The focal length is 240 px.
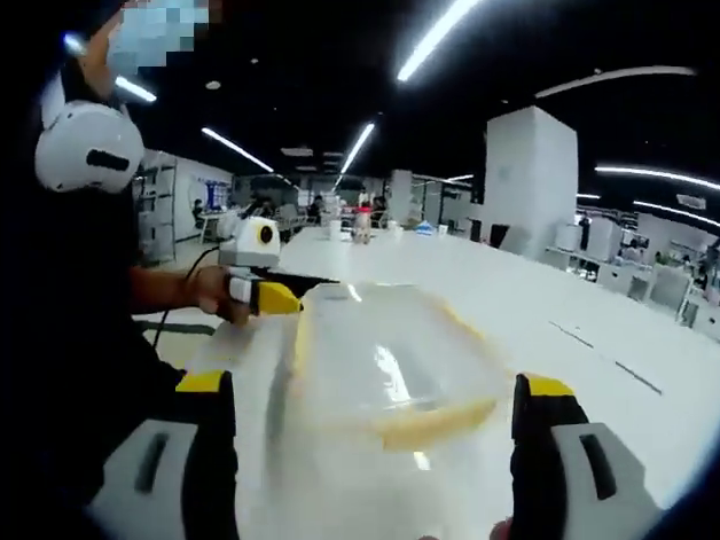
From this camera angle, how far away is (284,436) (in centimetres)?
14.5

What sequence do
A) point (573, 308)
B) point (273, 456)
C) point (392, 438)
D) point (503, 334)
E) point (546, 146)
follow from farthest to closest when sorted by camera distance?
point (546, 146) → point (573, 308) → point (503, 334) → point (392, 438) → point (273, 456)

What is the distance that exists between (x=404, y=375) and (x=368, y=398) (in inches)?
1.94

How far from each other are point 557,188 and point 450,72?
1.940 meters

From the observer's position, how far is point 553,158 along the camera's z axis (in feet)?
6.438

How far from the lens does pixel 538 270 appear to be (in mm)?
704

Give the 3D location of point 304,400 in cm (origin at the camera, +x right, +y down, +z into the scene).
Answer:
(-5.0, 11.3, 18.5)

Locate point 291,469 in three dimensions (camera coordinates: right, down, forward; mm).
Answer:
(-49, 134, 117)

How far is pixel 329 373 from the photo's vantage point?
0.223m

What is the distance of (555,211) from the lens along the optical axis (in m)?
2.128

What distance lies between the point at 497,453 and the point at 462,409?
5.5 centimetres

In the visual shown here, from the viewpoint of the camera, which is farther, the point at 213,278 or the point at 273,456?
the point at 213,278

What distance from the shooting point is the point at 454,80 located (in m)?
2.232

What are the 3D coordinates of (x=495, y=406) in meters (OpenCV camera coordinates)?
(0.125, 0.129, 0.174)

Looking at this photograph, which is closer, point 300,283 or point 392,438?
point 392,438

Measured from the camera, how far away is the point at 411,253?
0.756m

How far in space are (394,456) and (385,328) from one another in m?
0.185

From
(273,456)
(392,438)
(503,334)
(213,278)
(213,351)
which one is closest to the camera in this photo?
(273,456)

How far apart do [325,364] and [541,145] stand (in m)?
3.122

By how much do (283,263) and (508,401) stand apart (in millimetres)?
523

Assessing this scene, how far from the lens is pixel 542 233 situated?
7.187ft

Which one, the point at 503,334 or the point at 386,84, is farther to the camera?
the point at 386,84

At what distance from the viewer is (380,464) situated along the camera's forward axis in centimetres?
12.7
